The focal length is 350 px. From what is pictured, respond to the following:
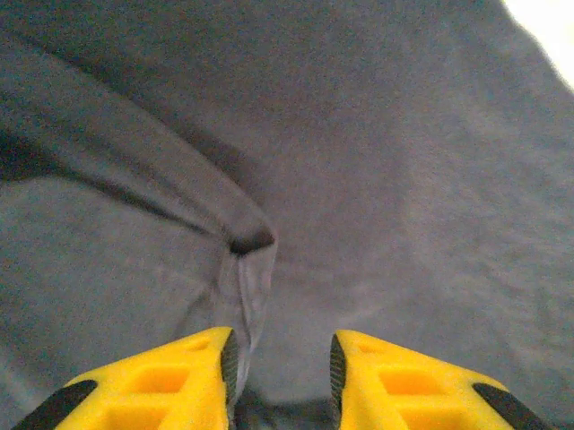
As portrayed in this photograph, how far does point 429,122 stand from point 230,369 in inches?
5.95

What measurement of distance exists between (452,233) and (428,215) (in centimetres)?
2.2

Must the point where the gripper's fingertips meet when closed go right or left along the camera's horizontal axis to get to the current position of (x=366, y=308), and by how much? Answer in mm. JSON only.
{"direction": "right", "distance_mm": 45}

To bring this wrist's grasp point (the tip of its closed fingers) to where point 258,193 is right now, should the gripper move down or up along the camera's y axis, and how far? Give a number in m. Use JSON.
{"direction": "up", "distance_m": 0.045}

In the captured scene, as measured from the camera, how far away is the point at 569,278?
9.52 inches

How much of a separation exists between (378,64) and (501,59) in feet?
0.25

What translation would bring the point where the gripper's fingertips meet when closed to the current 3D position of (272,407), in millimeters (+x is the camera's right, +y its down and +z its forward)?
(-5, 64, 88)

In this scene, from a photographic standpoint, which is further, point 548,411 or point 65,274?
point 548,411

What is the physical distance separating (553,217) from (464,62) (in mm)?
123

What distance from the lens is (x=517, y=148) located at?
0.20 metres

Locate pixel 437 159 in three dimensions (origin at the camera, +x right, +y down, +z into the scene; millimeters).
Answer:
(81, -31, 182)

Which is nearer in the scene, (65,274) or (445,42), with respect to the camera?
(65,274)

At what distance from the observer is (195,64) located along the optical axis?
13.5 cm

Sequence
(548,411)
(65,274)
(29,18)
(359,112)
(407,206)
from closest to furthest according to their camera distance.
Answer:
1. (29,18)
2. (65,274)
3. (359,112)
4. (407,206)
5. (548,411)

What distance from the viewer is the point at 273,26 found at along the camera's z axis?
141 millimetres

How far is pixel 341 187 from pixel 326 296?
5.6 cm

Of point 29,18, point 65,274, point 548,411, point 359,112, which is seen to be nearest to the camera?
point 29,18

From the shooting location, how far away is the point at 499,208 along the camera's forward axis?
20.5 cm

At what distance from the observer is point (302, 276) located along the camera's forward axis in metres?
0.17

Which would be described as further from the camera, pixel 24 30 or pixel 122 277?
pixel 122 277

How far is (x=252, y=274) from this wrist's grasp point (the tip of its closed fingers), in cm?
7.0

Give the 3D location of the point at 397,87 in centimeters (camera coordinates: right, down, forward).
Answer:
(5.5, -6.2, 16.5)

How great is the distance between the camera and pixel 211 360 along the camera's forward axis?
0.237ft

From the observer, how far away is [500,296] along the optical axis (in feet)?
0.73

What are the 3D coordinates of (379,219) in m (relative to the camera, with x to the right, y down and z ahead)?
(0.050, 0.001, 0.179)

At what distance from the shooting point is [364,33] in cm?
15.4

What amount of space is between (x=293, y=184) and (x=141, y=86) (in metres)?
0.07
